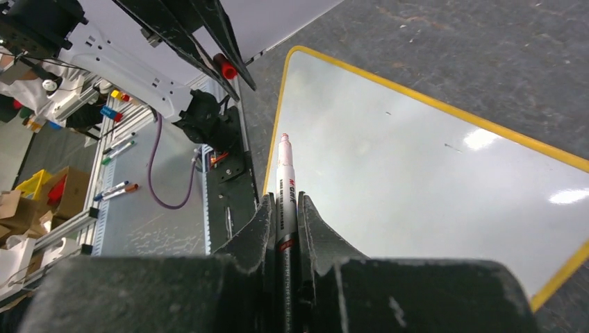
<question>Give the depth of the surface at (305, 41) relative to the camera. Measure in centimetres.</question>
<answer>71.0</answer>
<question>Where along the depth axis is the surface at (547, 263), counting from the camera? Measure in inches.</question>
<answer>8.0</answer>
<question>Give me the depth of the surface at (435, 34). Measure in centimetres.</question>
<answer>53.3</answer>
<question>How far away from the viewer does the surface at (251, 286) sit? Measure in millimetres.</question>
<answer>45</answer>
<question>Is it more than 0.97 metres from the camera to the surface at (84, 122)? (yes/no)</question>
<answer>Yes</answer>
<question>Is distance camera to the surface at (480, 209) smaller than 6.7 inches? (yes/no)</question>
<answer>No</answer>
